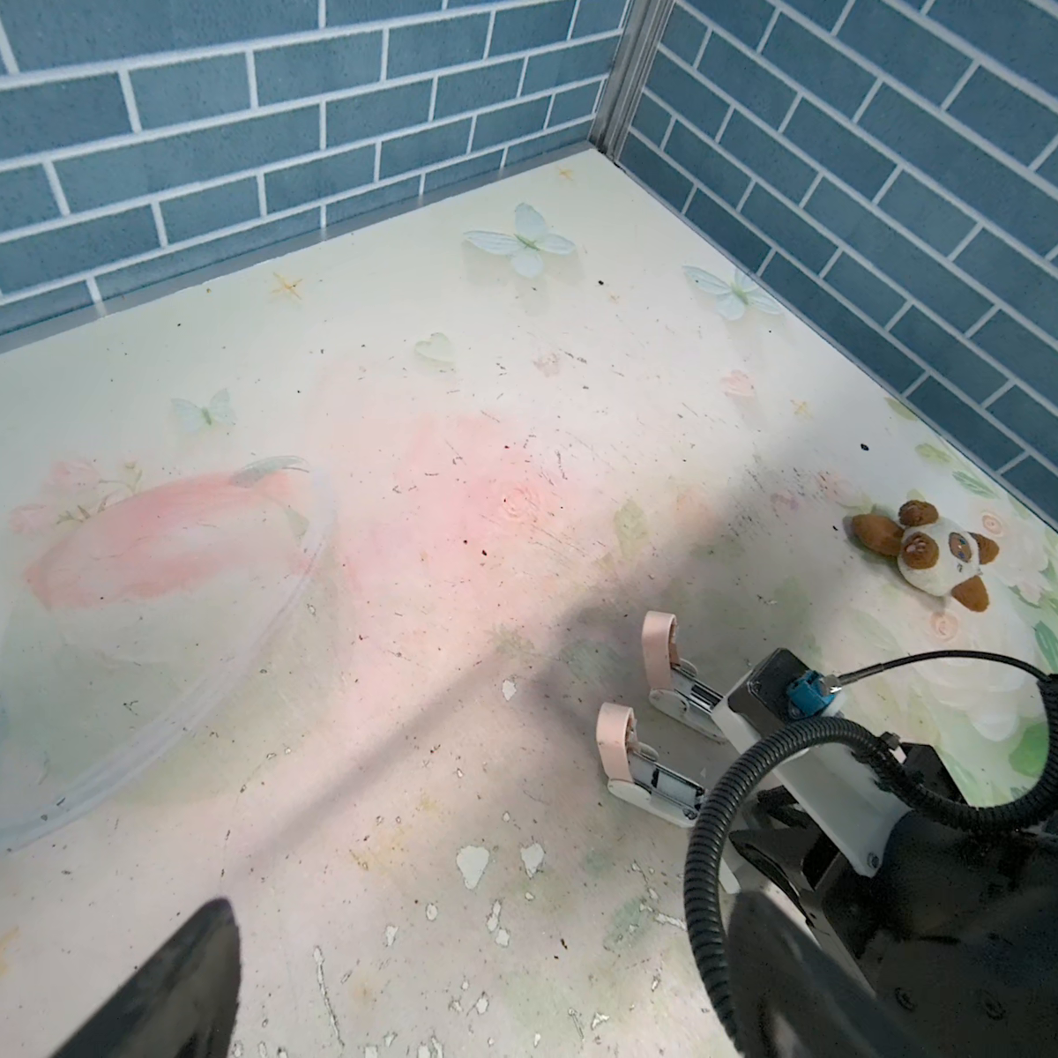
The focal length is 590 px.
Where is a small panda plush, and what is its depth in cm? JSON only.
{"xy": [940, 556], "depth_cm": 47.5}
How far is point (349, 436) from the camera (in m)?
0.45
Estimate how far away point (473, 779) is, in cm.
35.6
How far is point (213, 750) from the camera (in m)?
0.34
